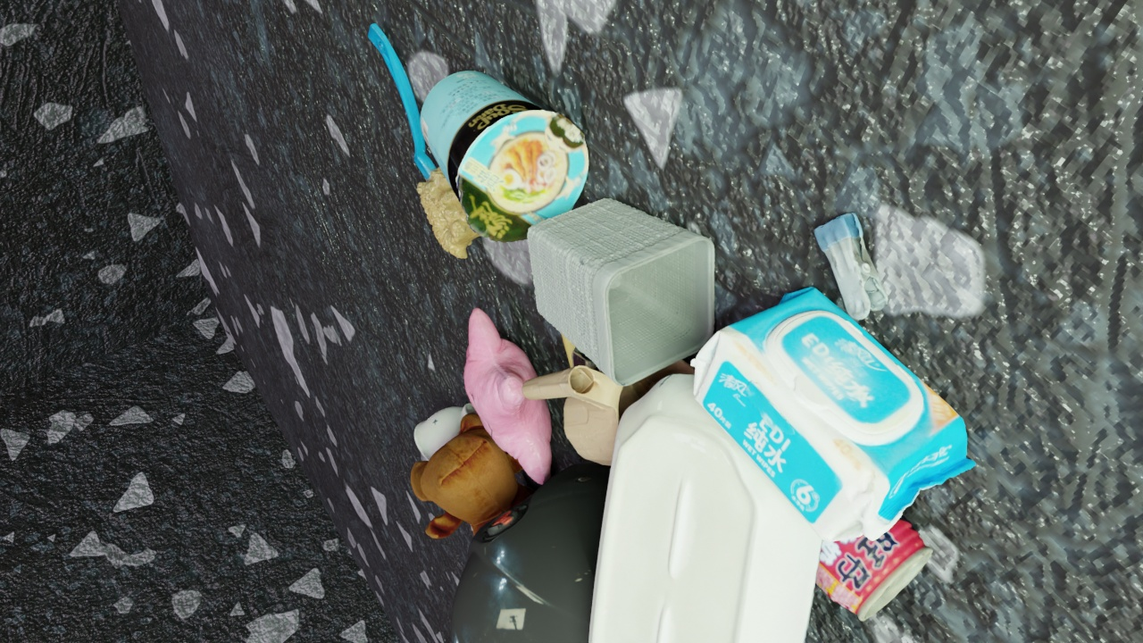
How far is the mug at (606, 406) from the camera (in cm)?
63.8
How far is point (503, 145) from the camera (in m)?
0.595
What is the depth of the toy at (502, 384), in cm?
86.7
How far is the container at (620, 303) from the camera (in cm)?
58.7
